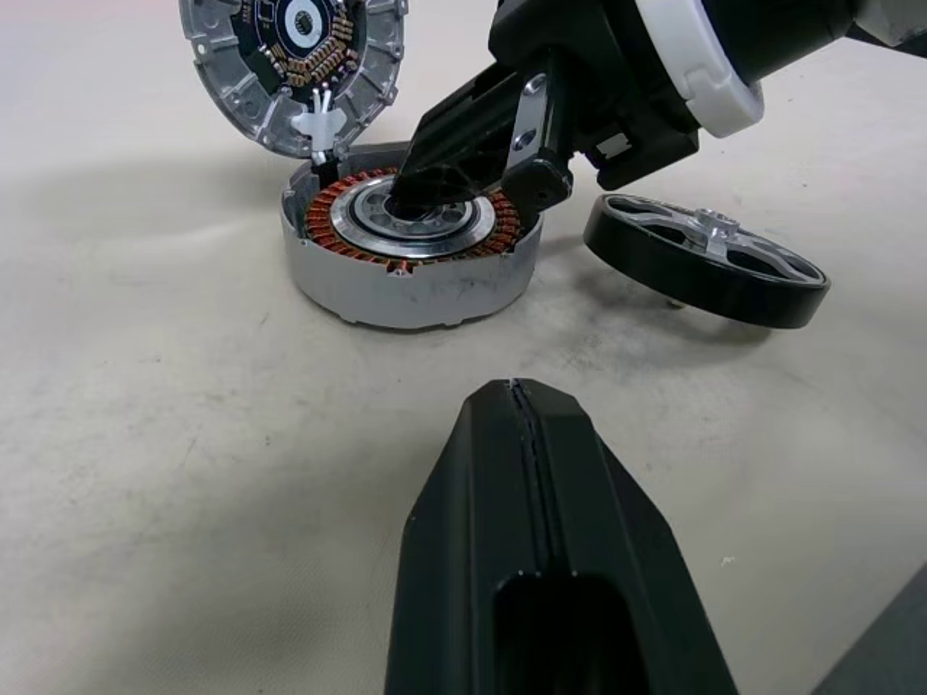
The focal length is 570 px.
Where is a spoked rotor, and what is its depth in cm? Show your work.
Location: (706, 264)
Edges: (594, 206), (812, 314)
Size in the image = √((812 - 594)² + (314 - 206)²) = 243 px
Physical size ≈ 7.8 cm
Depth = focal length × physical size / size in the image = 570 × 7.8 / 243 = 18.3 cm
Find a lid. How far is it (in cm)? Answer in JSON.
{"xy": [297, 60], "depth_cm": 20.5}
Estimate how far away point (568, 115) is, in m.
0.132
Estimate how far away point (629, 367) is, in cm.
18.6
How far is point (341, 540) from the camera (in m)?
0.133
